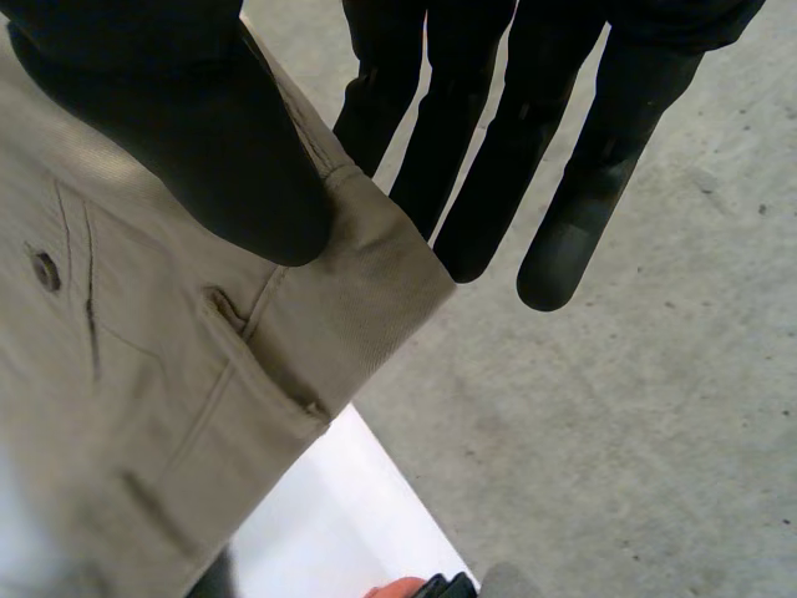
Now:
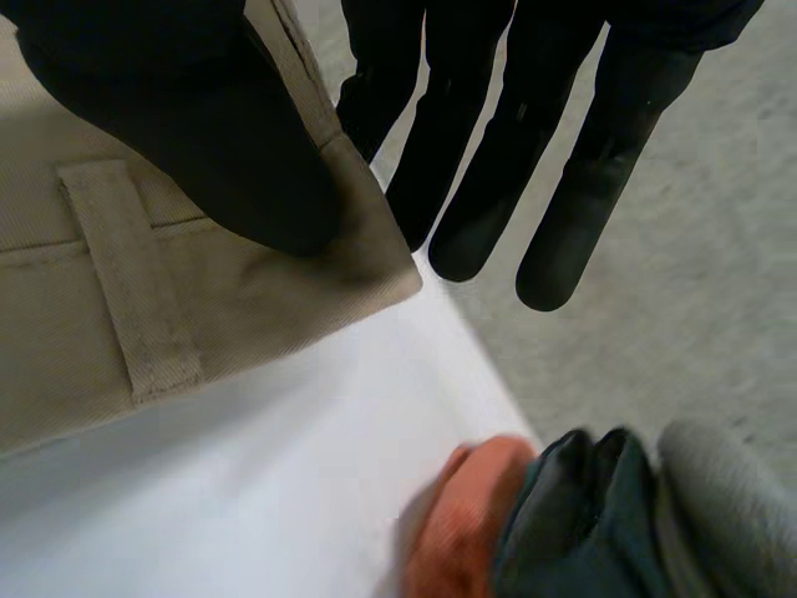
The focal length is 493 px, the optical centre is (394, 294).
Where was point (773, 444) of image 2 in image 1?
[655, 561]
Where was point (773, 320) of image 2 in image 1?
[631, 457]
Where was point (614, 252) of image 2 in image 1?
[504, 410]
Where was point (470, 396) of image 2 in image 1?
[394, 542]
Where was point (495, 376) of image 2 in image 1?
[428, 518]
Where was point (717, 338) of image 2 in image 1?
[593, 474]
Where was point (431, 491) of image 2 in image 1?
out of view
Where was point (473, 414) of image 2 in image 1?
[395, 558]
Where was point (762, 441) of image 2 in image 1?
[646, 559]
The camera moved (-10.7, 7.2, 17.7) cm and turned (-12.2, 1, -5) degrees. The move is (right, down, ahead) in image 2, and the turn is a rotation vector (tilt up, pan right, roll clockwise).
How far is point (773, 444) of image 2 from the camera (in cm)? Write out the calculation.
Match in image 1: (655, 561)
Lens distortion: small
Corrected for the turn = (655, 561) rotated by (12.2, -1, 5) degrees = (604, 455)
Shift in x = 604 - 773 = -169 px
Pixels from centre = 604 - 394 = 210 px
Depth = (focal length × move right - pixels from centre × move ahead) / shift = (493 × (-10.7) - 210 × 17.7) / (-169) = (-5275.1 - 3717) / (-169) = -8992.1 / (-169) = 53.2 cm
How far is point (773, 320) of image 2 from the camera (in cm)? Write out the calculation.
Match in image 1: (631, 457)
Lens distortion: small
Corrected for the turn = (631, 457) rotated by (12.2, -1, 5) degrees = (599, 364)
Shift in x = 599 - 773 = -174 px
Pixels from centre = 599 - 394 = 205 px
Depth = (focal length × move right - pixels from centre × move ahead) / shift = (493 × (-10.7) - 205 × 17.7) / (-174) = (-5275.1 - 3628.5) / (-174) = -8903.6 / (-174) = 51.2 cm
